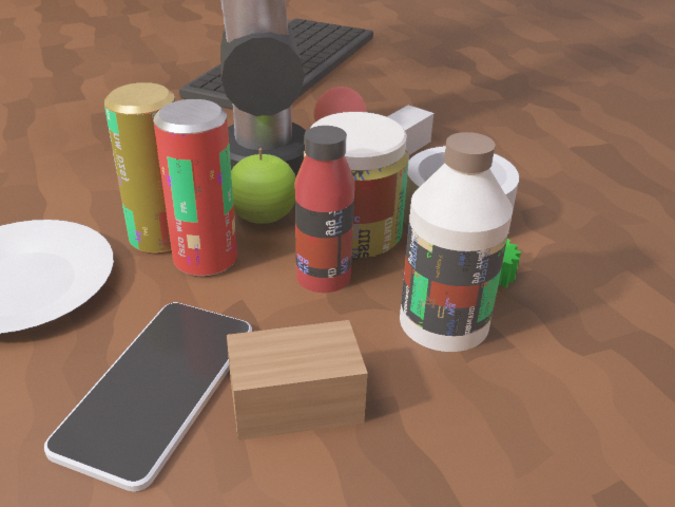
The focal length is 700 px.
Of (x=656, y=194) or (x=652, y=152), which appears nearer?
(x=656, y=194)

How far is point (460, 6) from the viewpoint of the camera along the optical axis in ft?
3.821

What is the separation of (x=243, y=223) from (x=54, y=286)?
0.171 m

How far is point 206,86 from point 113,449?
1.746 feet

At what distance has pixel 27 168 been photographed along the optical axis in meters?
0.703

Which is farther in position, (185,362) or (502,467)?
(185,362)

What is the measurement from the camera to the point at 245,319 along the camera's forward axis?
524 mm

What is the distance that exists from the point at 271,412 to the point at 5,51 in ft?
2.611

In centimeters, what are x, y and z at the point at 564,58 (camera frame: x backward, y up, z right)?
(-97.8, 26.6, 31.1)

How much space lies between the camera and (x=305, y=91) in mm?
867

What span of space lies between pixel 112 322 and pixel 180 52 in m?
0.572

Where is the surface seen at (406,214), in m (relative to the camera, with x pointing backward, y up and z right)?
(-0.628, 0.034, 0.061)

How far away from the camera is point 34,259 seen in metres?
0.572

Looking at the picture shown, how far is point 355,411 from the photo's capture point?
440mm

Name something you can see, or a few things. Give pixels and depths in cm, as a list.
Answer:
- bottle (324, 211): 50.8 cm
- block (296, 379): 41.6 cm
- can (197, 185): 51.1 cm

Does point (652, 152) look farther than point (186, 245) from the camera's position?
Yes

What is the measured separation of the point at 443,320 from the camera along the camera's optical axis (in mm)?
487

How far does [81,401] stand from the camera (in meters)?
0.443
